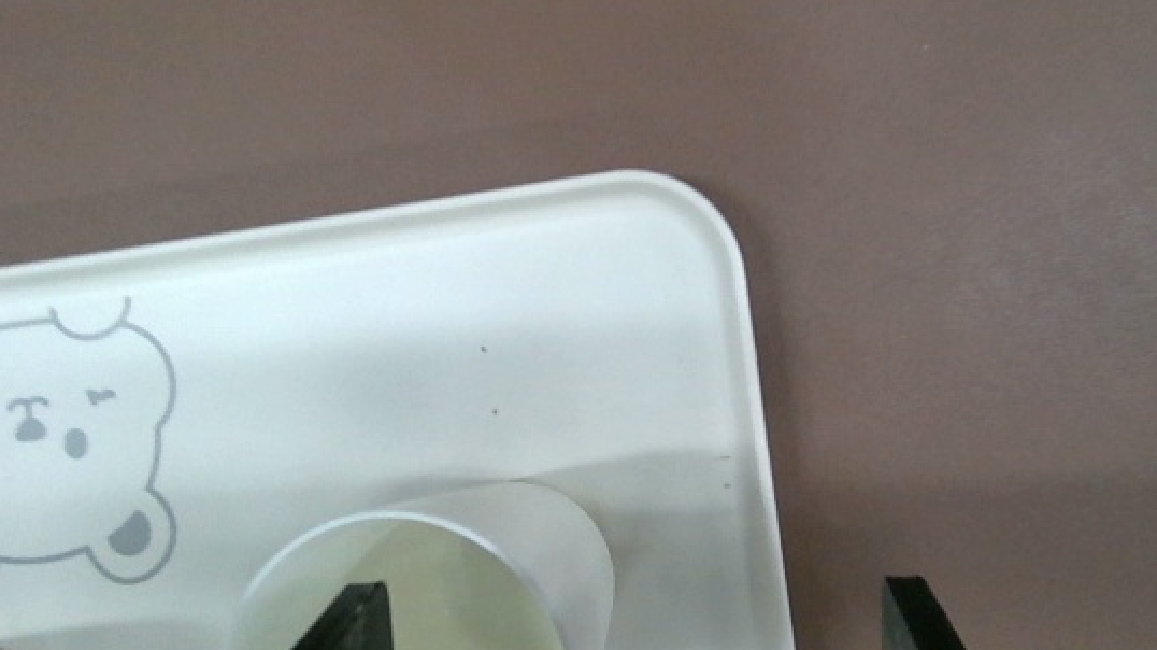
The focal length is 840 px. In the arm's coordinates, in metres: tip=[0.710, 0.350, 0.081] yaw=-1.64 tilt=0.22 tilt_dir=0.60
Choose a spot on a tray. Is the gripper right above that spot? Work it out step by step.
Tray: pixel (216, 394)
Going straight down, the gripper lands at: (686, 513)
Offset right in the image ≈ -0.145 m
Offset up in the image ≈ 0.034 m
Image right, in the arm's axes = (cos(yaw), sin(yaw)) = (cos(-1.64), sin(-1.64)) = (-0.069, -0.998)
Image up, in the arm's axes = (-sin(yaw), cos(yaw)) = (0.998, -0.069)
Move = offset right * image right + offset up * image up = -0.145 * (-0.069, -0.998) + 0.034 * (0.998, -0.069) = (0.044, 0.142) m
Goal = tip + move = (0.710, 0.350) + (0.044, 0.142) = (0.754, 0.492) m
Length of the move = sqrt(0.044^2 + 0.142^2) = 0.149 m
Lined up (within 0.02 m)? 0.149 >= 0.02, so no
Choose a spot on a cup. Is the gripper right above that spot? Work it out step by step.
Cup: pixel (536, 582)
Going straight down, the gripper lands at: (686, 513)
Offset right in the image ≈ -0.022 m
Offset up in the image ≈ -0.001 m
Image right, in the arm's axes = (cos(yaw), sin(yaw)) = (cos(-1.64), sin(-1.64)) = (-0.069, -0.998)
Image up, in the arm's axes = (-sin(yaw), cos(yaw)) = (0.998, -0.069)
Move = offset right * image right + offset up * image up = -0.022 * (-0.069, -0.998) + (-0.001) * (0.998, -0.069) = (0.001, 0.022) m
Goal = tip + move = (0.710, 0.350) + (0.001, 0.022) = (0.711, 0.372) m
Length of the move = sqrt(0.001^2 + 0.022^2) = 0.022 m
Lined up (within 0.02 m)? 0.022 >= 0.02, so no
